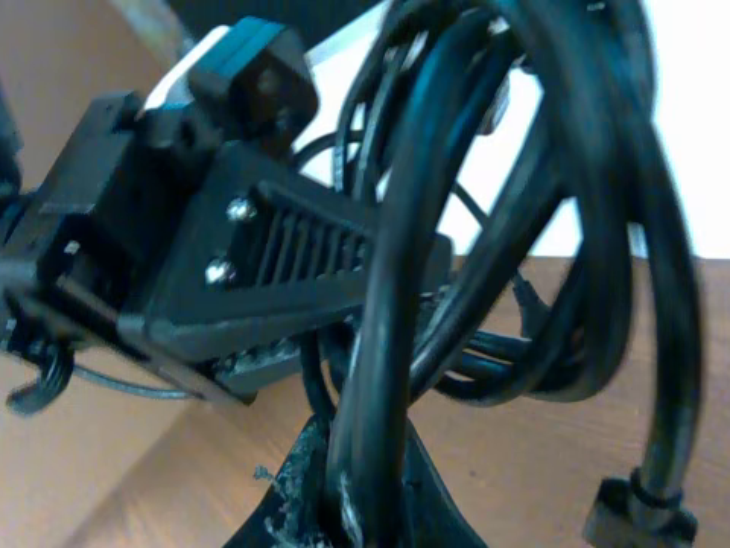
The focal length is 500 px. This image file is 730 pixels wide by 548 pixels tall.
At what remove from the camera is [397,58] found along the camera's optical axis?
142 millimetres

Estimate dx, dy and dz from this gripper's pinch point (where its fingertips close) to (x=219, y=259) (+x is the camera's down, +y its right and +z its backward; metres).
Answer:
(-0.038, -0.040, -0.044)

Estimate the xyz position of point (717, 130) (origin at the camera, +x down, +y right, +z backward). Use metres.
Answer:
(-0.128, 0.312, -0.436)

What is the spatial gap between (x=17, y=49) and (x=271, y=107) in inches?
35.15

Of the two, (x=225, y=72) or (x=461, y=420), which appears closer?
(x=225, y=72)

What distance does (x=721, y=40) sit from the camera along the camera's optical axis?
385 millimetres

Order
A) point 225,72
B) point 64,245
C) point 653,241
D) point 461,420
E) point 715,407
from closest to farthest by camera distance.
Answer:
point 653,241, point 64,245, point 225,72, point 715,407, point 461,420

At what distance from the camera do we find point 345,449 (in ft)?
0.214

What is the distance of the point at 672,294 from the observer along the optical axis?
0.062 metres

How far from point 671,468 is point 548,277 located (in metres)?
0.625

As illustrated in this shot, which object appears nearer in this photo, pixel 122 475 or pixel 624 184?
pixel 624 184

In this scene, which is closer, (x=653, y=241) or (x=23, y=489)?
(x=653, y=241)

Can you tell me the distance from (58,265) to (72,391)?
2.978 ft

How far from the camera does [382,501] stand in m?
0.063

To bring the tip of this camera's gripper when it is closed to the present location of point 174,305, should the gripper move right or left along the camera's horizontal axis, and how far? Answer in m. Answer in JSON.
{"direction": "left", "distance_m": 0.049}

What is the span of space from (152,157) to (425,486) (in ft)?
0.376

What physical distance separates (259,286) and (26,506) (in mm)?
976

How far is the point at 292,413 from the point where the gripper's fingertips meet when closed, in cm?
71.1

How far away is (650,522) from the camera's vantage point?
0.080 meters

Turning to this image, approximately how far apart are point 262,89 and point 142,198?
0.249ft

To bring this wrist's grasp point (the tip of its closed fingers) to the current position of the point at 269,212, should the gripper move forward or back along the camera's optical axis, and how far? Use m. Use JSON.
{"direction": "forward", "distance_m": 0.058}

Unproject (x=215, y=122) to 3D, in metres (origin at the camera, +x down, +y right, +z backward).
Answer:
(-0.057, -0.057, -0.185)

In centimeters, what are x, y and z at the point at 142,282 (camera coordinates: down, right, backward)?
(0.2, -6.0, -13.3)

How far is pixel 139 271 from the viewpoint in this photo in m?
0.135

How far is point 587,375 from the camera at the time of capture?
0.274ft

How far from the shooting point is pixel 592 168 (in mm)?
63

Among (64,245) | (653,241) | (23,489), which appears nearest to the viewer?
(653,241)
